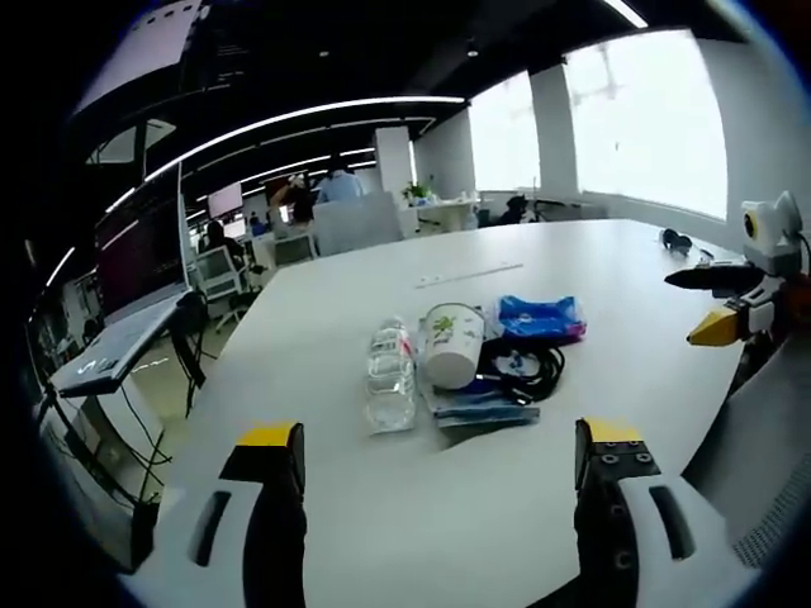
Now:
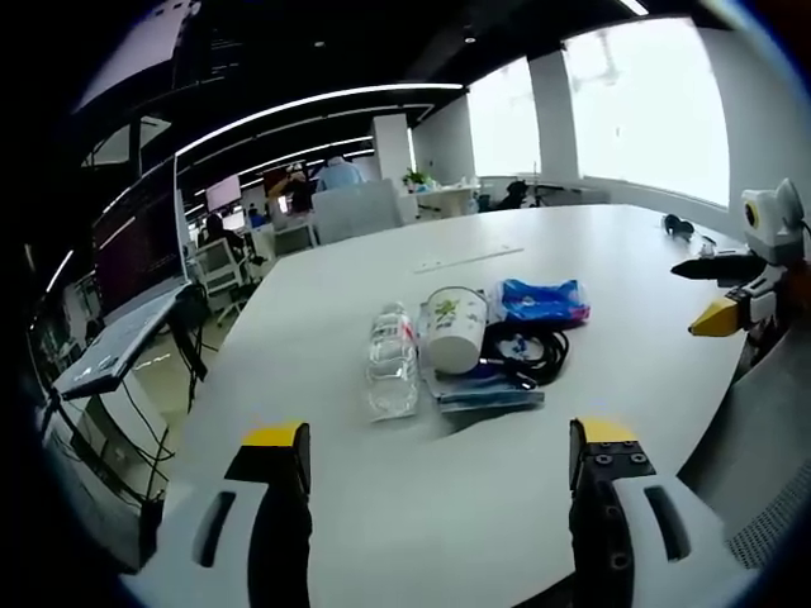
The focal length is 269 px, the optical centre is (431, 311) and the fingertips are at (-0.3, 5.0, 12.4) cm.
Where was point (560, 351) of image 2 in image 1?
[556, 367]
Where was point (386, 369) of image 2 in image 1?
[384, 383]
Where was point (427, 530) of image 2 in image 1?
[424, 540]
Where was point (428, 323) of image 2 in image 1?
[426, 339]
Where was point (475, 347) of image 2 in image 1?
[472, 363]
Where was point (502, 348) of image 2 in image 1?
[498, 364]
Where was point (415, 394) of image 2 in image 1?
[412, 408]
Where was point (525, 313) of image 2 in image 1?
[522, 329]
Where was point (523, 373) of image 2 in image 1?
[519, 388]
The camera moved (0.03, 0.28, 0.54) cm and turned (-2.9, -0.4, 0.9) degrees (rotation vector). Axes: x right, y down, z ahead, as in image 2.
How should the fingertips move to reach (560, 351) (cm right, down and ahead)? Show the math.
Match in image 1: (556, 367)
Lens distortion: small
Without the rotation = (556, 367) rotated by (2.9, 0.4, -0.9) degrees = (558, 351)
Parallax in x = 558 - 560 = -2 px, too small to triangulate
Estimated depth ≈ 29.0 cm
Right of the camera ≈ 15.4 cm
Down from the camera ≈ 4.7 cm
Offset = (right, down, depth) - fingertips = (15.4, 4.7, 29.0) - (-0.3, 5.0, 12.4) = (15.7, -0.3, 16.6) cm
Between the fingers? no
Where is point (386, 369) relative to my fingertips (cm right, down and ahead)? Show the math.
Match in image 1: (384, 383)
Lens distortion: small
Without the rotation = (384, 383) rotated by (2.9, 0.4, -0.9) degrees = (388, 369)
Parallax in x = 388 - 386 = 2 px, too small to triangulate
Estimated depth ≈ 25.5 cm
Right of the camera = (x - centre x) · depth / focal length = (386 - 431) · 25.5 / 269 = -4.3 cm
Down from the camera = (y - centre y) · depth / focal length = (369 - 311) · 25.5 / 269 = 5.5 cm
Offset = (right, down, depth) - fingertips = (-4.3, 5.5, 25.5) - (-0.3, 5.0, 12.4) = (-4.0, 0.5, 13.1) cm
Between the fingers? no
